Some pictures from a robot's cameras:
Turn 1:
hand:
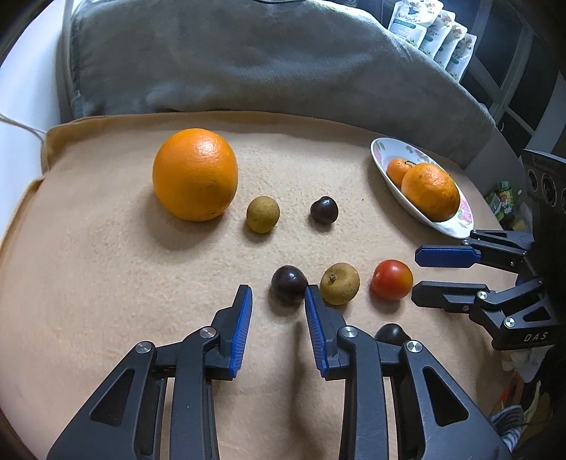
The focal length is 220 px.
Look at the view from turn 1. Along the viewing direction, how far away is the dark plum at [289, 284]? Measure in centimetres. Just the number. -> 12.5
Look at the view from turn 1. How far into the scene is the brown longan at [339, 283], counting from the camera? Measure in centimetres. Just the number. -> 12.7
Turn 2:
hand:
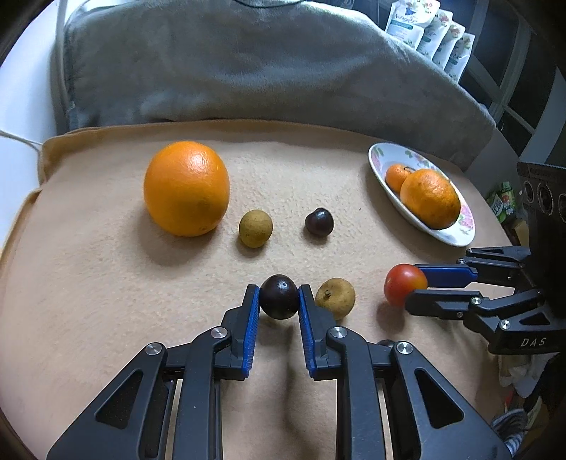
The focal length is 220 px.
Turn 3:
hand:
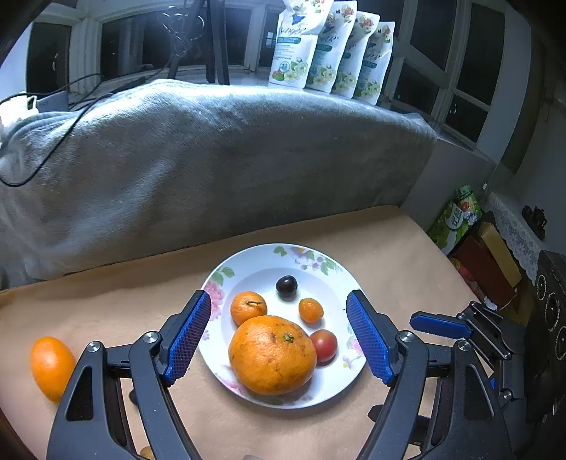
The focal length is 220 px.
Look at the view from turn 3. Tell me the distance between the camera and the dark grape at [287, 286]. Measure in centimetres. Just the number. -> 23.1
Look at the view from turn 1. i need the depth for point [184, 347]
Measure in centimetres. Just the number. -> 6.7
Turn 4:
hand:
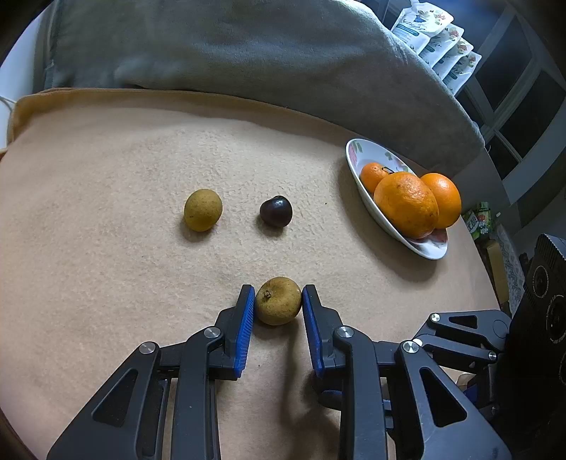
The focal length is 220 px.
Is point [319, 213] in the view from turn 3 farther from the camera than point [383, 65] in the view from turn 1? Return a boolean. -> True
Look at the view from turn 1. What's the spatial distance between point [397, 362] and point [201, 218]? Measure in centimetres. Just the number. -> 13.9
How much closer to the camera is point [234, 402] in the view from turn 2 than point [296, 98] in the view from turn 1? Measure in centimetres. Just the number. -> 13.5
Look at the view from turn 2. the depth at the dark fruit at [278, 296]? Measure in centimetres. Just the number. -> 11.0
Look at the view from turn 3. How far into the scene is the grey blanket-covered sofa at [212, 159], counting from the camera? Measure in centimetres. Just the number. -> 18.5
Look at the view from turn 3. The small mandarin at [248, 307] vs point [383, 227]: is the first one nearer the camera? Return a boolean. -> True
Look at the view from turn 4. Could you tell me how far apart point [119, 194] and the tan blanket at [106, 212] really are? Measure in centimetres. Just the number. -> 1.7
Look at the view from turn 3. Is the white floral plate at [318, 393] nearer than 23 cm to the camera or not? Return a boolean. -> True
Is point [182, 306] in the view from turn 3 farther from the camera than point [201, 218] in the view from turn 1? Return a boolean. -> True
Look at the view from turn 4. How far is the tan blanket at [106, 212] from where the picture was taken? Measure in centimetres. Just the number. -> 11.1
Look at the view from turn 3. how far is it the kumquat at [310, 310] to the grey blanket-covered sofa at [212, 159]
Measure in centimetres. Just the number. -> 17.6
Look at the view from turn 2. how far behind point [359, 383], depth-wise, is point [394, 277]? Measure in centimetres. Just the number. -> 7.8
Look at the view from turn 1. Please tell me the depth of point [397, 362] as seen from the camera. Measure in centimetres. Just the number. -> 6.1
